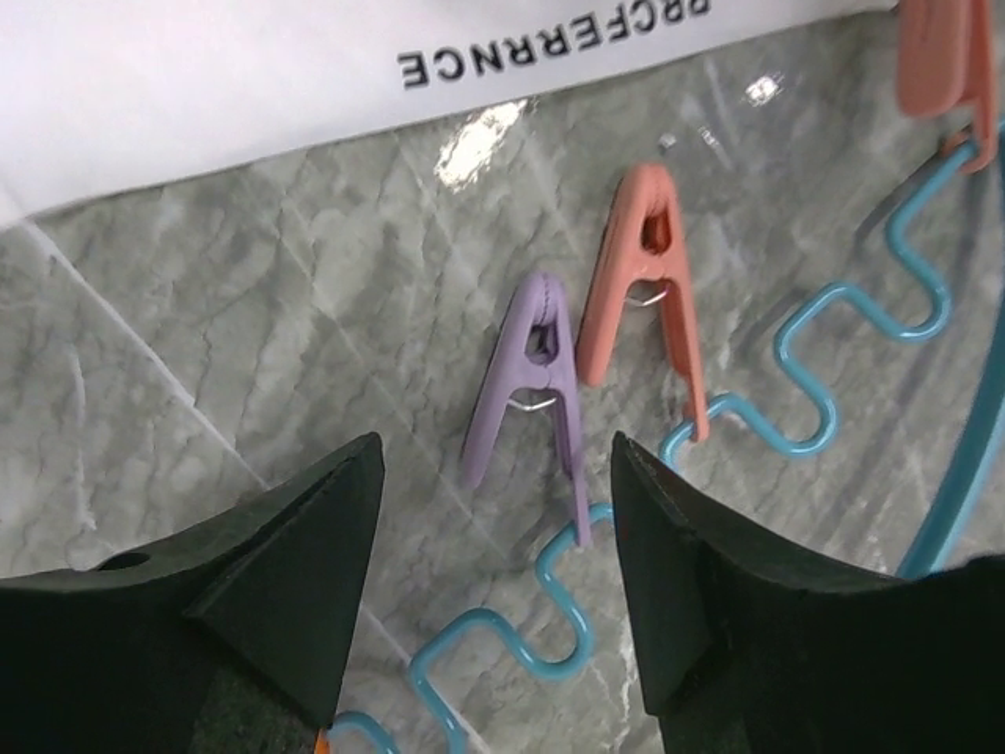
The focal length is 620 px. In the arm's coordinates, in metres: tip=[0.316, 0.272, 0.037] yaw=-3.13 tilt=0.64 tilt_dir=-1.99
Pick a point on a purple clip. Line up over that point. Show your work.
Purple clip: at (539, 314)
Where the gripper would land: (478, 428)
Offset right in the image: about 0.016 m
Offset up in the image: about 0.030 m
Image right, in the arm's axes = (cos(yaw), sin(yaw)) = (cos(-3.13), sin(-3.13)) = (-1.000, -0.012)
Image up, in the arm's axes = (-sin(yaw), cos(yaw)) = (0.012, -1.000)
Move = offset right * image right + offset up * image up = 0.016 * (-1.000, -0.012) + 0.030 * (0.012, -1.000) = (-0.016, -0.030) m
Target = tip + move = (0.316, 0.272) + (-0.016, -0.030) = (0.300, 0.242) m
Distance to move = sqrt((-0.016)^2 + (-0.030)^2) = 0.034 m
Lined up to begin with (within 0.02 m)? 0.034 >= 0.02, so no
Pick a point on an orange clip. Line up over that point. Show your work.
Orange clip: at (644, 239)
Where the gripper would land: (478, 428)
Offset right in the image: about 0.048 m
Offset up in the image: about 0.047 m
Image right, in the arm's axes = (cos(yaw), sin(yaw)) = (cos(-3.13), sin(-3.13)) = (-1.000, -0.012)
Image up, in the arm's axes = (-sin(yaw), cos(yaw)) = (0.012, -1.000)
Move = offset right * image right + offset up * image up = 0.048 * (-1.000, -0.012) + 0.047 * (0.012, -1.000) = (-0.047, -0.048) m
Target = tip + move = (0.316, 0.272) + (-0.047, -0.048) = (0.269, 0.224) m
Distance to move = sqrt((-0.047)^2 + (-0.048)^2) = 0.067 m
Lined up to begin with (within 0.02 m)? 0.067 >= 0.02, so no
